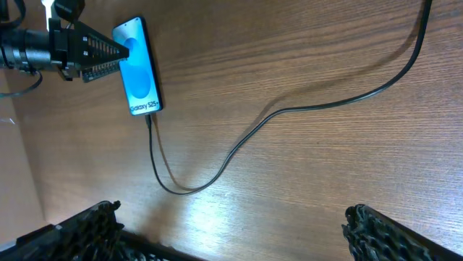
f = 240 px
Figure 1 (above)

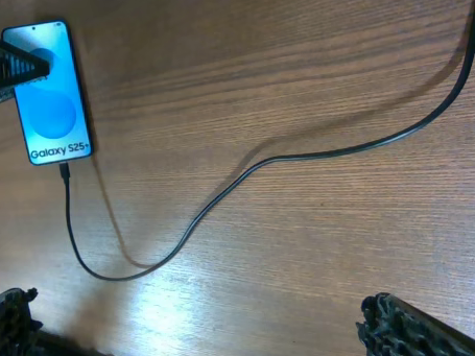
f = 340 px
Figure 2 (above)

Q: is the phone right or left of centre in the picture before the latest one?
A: left
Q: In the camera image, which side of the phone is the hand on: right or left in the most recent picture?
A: right
